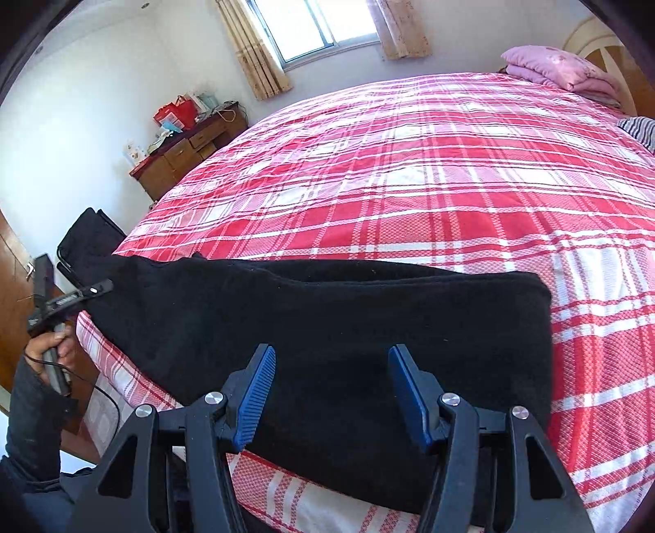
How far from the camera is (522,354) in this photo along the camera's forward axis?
0.101m

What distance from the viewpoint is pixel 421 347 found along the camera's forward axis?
128 millimetres

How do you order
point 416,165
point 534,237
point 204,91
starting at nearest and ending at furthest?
point 534,237, point 416,165, point 204,91

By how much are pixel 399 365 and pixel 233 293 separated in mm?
170

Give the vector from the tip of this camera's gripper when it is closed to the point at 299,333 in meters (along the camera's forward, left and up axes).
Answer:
(0.044, 0.023, 0.001)

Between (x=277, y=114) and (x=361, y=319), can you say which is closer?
(x=361, y=319)

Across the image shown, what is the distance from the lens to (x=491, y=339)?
0.111 m

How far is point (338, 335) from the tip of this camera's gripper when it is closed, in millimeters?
31

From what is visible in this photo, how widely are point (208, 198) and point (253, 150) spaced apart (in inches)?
9.91

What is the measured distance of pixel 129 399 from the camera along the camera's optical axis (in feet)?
0.724

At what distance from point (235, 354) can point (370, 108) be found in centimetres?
67.9

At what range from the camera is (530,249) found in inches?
5.58

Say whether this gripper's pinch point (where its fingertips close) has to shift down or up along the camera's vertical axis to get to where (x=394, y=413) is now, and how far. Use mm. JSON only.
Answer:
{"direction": "down", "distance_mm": 33}

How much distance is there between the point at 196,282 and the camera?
0.252m

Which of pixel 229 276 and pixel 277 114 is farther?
pixel 277 114

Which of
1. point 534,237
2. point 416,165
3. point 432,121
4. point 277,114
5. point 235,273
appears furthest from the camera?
point 277,114

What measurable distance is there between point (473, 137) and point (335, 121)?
38.1cm

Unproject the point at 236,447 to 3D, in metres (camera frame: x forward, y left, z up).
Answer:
(0.060, 0.028, -0.049)

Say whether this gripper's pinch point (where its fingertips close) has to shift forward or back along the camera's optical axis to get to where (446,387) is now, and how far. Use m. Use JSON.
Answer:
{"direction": "back", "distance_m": 0.020}

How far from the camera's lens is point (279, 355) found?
0.170m

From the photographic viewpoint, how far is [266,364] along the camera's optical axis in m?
0.105

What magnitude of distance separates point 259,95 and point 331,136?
2115mm

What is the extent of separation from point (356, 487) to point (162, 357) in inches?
9.31

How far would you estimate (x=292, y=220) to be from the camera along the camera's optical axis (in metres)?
0.293

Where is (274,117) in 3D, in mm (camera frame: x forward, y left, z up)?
(1038, 275, 819)

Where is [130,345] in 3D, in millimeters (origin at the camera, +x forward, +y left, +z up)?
(260, 276, -87)

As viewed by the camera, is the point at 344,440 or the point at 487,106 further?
the point at 487,106
